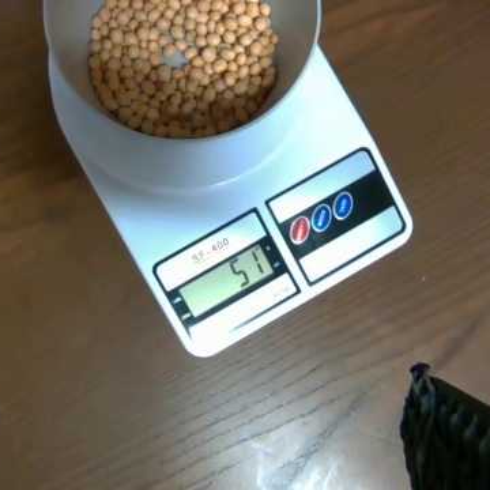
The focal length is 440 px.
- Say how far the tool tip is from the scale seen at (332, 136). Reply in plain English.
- The gap between the jaw tips and the scale seen at (332, 136) is about 20.0cm.
